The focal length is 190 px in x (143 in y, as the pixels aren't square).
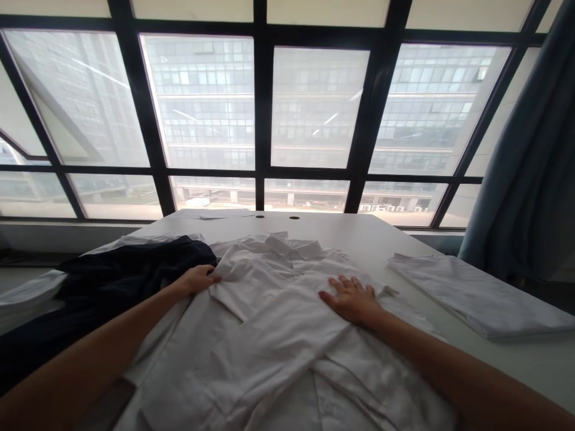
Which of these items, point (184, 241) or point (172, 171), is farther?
point (172, 171)

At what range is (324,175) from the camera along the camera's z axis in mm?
1634

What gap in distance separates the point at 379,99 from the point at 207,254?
5.890ft

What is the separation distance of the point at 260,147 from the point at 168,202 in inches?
41.44

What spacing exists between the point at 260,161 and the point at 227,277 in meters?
1.297

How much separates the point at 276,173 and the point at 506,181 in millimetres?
1778

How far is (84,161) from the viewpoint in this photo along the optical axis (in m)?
1.730

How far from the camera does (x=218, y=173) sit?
1.607 metres

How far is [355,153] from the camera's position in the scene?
1.560m

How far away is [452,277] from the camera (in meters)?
0.547

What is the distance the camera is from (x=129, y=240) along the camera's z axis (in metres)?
0.652

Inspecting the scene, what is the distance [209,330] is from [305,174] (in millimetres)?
1506

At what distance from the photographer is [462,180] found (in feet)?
5.784

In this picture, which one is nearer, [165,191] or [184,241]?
[184,241]

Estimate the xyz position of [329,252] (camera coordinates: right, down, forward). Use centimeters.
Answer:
(13.9, 16.5, 64.7)

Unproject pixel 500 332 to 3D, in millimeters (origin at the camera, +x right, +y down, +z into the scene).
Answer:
(392, 289, 368)

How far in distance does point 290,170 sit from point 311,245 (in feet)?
3.595

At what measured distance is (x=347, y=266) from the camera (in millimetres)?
577

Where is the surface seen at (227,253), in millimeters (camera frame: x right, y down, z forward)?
(-184, 155, 568)

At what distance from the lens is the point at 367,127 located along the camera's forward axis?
1489 millimetres
